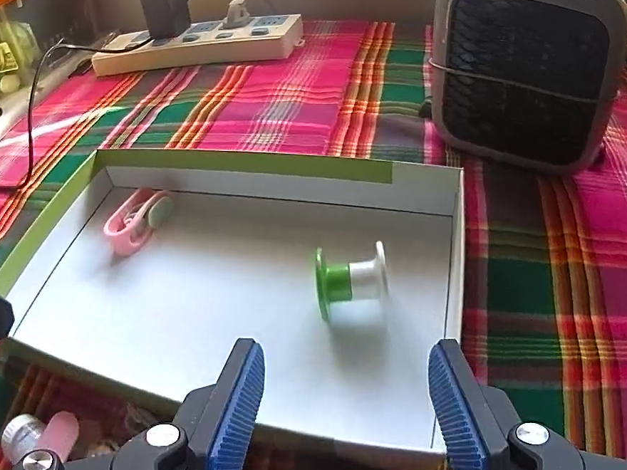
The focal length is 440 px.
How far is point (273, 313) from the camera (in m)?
0.21
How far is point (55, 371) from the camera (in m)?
0.17
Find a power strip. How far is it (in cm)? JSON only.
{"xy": [272, 36], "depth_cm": 39.6}
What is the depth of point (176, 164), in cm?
25.8
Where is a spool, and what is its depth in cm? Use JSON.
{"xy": [363, 278], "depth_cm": 18.9}
